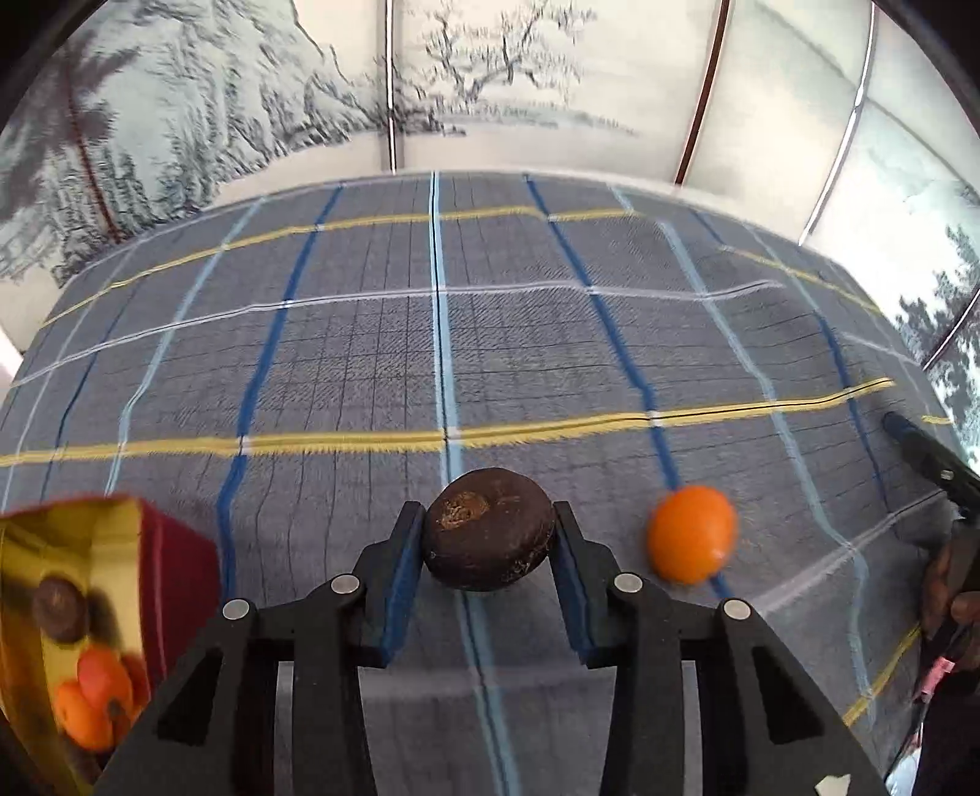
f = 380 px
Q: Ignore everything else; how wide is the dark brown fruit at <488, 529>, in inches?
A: About 1.4 inches
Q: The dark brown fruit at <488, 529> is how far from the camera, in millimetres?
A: About 96 millimetres
